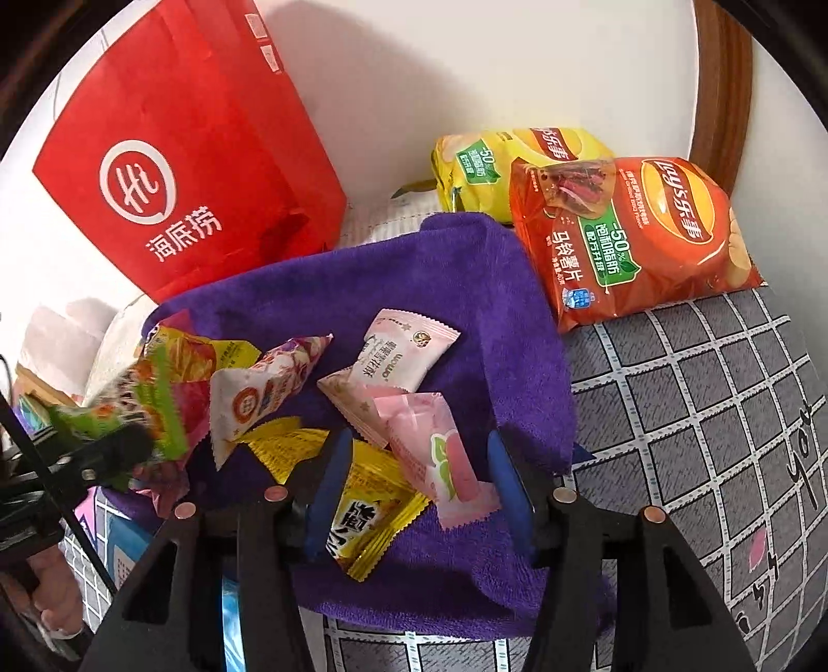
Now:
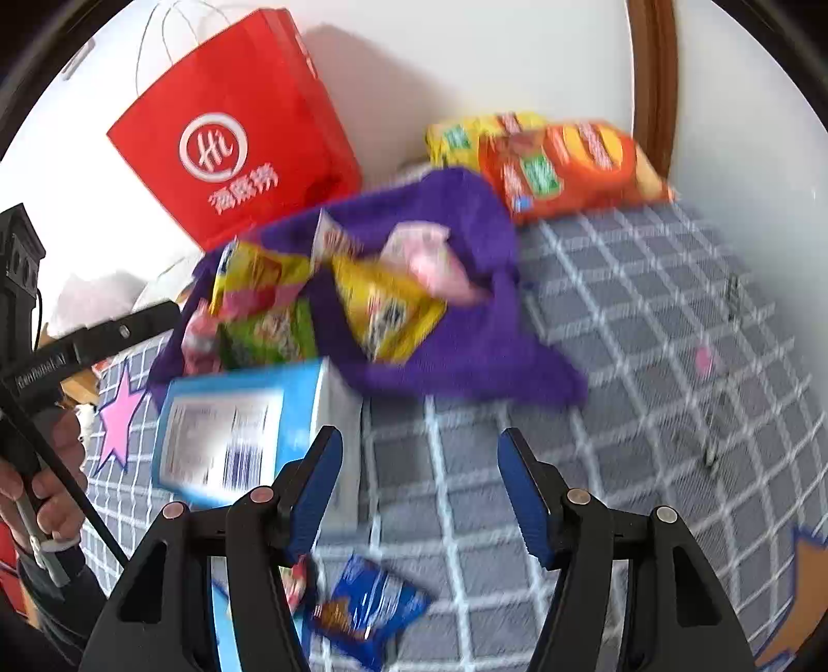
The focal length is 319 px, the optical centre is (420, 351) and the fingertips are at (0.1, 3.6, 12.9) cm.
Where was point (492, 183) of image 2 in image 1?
[532, 250]
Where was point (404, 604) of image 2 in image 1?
out of view
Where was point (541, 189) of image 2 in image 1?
[608, 273]
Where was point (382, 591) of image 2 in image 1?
out of view
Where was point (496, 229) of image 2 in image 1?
[537, 381]
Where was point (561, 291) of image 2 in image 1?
[618, 463]
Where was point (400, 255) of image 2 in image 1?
[377, 382]
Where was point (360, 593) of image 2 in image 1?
out of view
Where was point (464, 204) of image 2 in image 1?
[485, 289]
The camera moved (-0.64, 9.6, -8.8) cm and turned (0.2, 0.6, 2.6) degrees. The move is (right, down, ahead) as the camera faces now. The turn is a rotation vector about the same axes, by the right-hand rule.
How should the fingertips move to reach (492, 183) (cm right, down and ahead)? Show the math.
Same point in image 1: (532, 250)
Lens distortion: too large to triangulate
Depth ≈ 25.3 cm
Right of the camera ≈ 6.5 cm
Down from the camera ≈ -15.1 cm
From the fingertips = (right, down, depth) - fingertips = (6.5, -15.1, 25.3) - (0.1, 3.6, 12.9) = (6.4, -18.7, 12.4) cm
Between the fingers? no
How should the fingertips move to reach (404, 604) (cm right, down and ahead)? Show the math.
Same point in image 1: out of view, so can't triangulate
Depth ≈ 13.3 cm
Right of the camera ≈ -0.8 cm
Down from the camera ≈ 13.8 cm
From the fingertips = (right, down, depth) - fingertips = (-0.8, 13.8, 13.3) - (0.1, 3.6, 12.9) = (-0.9, 10.2, 0.4) cm
Between the fingers? no
